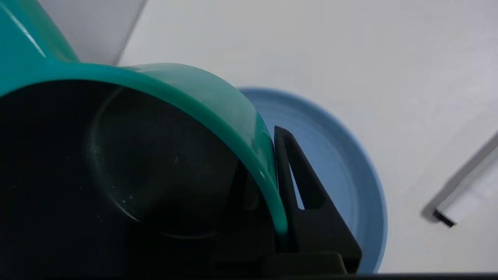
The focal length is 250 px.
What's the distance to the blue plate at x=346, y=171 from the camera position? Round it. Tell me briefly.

I'd estimate 20 centimetres.

